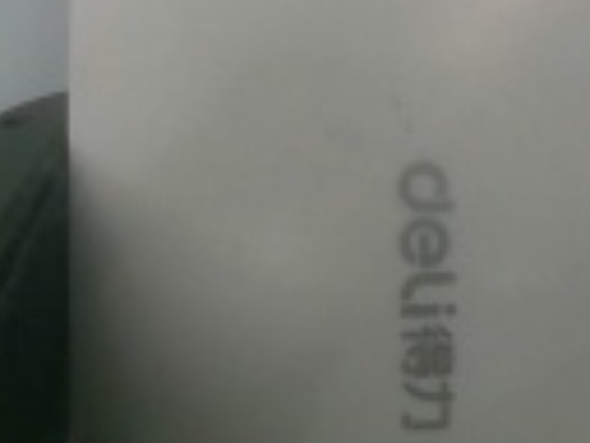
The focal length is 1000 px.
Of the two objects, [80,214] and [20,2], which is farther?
[20,2]

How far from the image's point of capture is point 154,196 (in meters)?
0.080

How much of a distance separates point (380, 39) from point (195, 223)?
0.068ft

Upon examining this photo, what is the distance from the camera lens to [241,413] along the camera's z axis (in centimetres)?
8.0

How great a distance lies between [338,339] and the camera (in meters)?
0.079

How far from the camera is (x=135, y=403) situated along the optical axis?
0.082m

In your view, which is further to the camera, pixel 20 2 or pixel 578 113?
pixel 20 2

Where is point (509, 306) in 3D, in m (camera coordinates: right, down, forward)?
(0.017, 0.007, 0.080)

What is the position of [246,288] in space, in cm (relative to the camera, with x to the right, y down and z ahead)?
(-0.4, 0.5, 7.9)

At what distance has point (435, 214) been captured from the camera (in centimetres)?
7.9

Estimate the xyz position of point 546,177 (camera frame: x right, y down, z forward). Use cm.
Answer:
(2.0, -0.4, 7.9)

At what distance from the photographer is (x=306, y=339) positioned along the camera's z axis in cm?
7.9

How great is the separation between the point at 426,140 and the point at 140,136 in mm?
23

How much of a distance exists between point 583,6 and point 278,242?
0.031 m

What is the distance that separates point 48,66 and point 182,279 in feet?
0.215

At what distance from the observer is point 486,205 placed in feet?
0.260

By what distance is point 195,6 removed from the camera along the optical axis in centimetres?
7.9

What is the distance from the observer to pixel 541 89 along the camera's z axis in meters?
0.079

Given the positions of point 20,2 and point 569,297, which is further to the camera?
point 20,2

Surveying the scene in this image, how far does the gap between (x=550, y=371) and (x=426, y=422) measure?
0.42 inches
